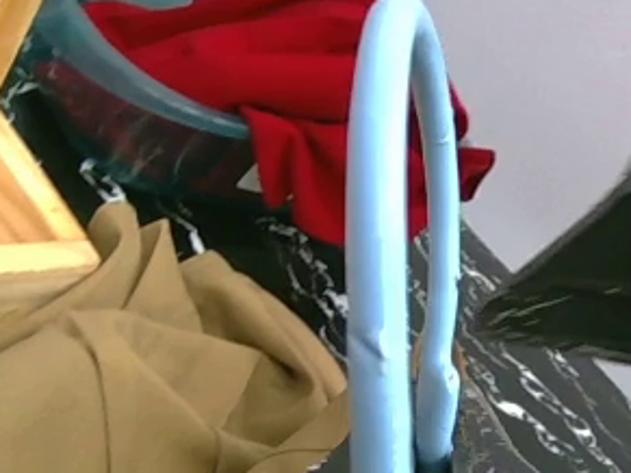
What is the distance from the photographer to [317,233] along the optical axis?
52.1cm

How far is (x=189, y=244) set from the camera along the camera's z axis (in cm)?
55.4

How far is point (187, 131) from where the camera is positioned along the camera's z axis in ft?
1.712

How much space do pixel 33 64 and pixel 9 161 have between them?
0.135 metres

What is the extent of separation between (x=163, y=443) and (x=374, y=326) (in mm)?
297

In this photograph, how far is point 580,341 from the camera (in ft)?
0.938

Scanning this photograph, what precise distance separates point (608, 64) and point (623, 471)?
1.262 ft

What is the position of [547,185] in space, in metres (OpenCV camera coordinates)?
(0.232, -0.051, 0.827)

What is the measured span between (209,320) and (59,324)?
0.443 ft

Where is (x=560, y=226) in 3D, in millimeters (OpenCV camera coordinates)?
(244, -10, 821)

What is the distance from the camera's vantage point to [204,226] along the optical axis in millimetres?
578

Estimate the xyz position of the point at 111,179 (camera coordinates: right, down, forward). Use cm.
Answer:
(-12.6, -3.5, 56.3)

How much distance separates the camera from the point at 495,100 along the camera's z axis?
85.9cm

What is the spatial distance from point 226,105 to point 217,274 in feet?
0.348

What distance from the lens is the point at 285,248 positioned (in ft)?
2.011

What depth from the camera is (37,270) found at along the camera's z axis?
0.388 meters

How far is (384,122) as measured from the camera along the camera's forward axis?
0.247ft
